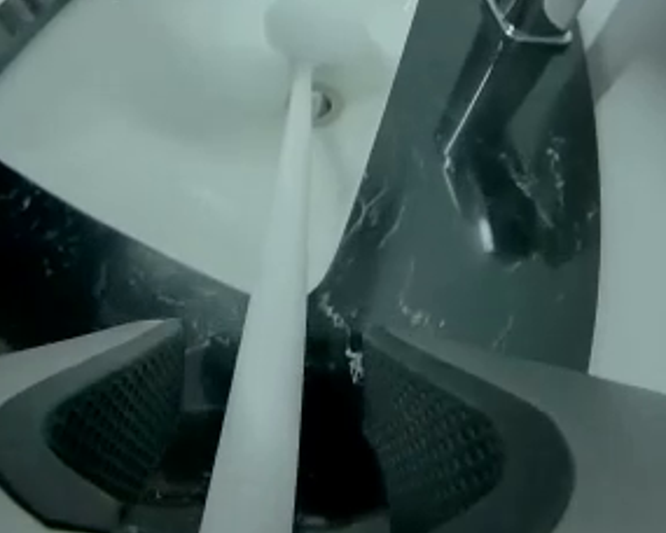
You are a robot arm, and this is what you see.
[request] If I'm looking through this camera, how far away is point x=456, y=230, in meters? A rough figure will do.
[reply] 0.17 meters
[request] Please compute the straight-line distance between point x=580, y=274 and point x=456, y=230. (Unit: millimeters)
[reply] 66 millimeters
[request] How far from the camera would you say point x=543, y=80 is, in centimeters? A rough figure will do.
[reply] 19 centimeters
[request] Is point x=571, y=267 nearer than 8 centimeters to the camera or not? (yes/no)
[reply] No
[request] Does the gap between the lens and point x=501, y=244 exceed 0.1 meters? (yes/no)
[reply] Yes
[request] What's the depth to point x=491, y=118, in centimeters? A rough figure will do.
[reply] 18 centimeters
